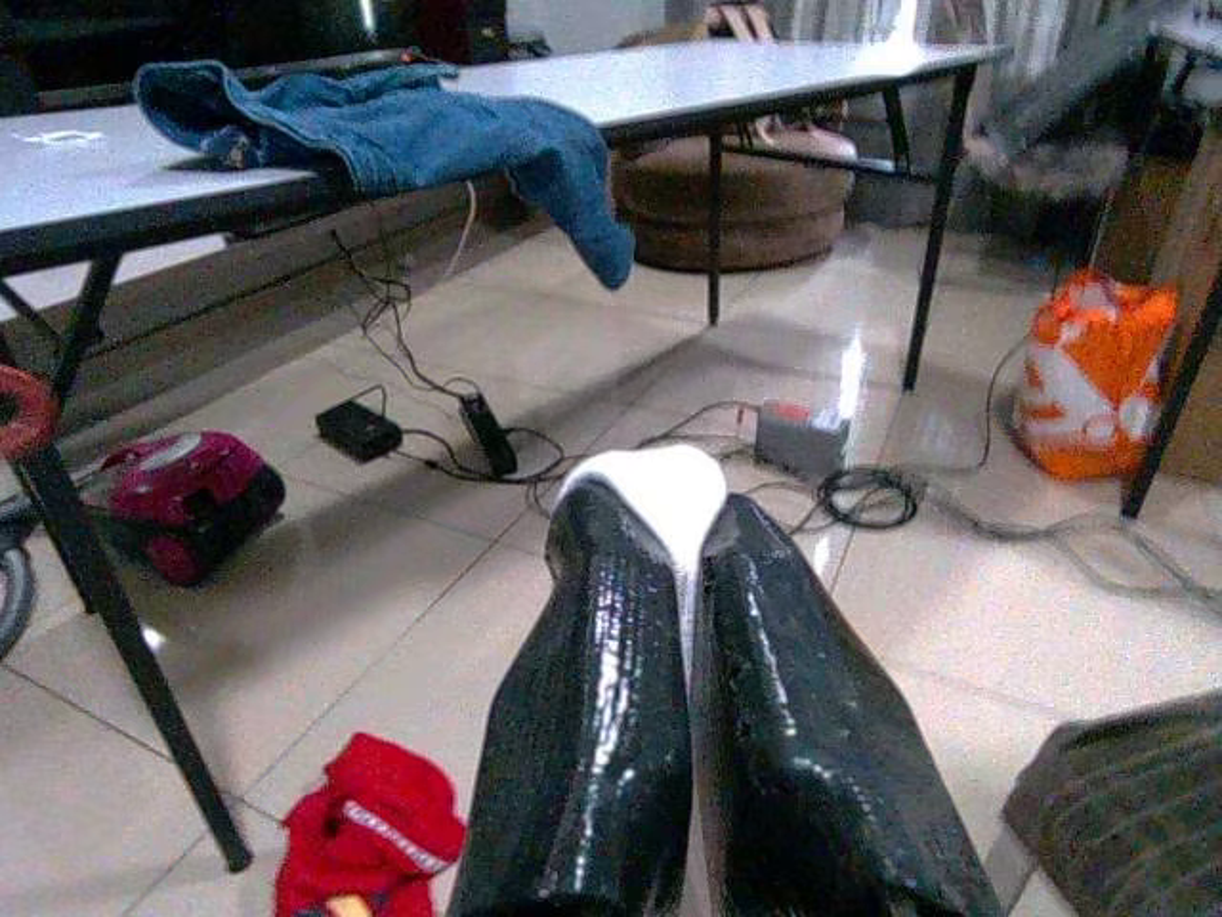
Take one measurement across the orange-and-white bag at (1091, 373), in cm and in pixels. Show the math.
Actual size: about 34.3 cm
Edges: (1072, 480), (1109, 277)
Size in pixels = sqrt((1109 - 1072)^2 + (480 - 277)^2) = 206 px
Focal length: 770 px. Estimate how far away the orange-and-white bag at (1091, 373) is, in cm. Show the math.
Depth = focal length * actual size / size in pixels = 770 * 34.3 / 206 = 128.2 cm
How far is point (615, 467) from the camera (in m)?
0.097
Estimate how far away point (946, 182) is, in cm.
135.6
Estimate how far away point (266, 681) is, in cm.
100.9
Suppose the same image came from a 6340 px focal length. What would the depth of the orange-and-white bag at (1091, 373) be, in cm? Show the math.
Depth = focal length * actual size / size in pixels = 6340 * 34.3 / 206 = 1055.6 cm
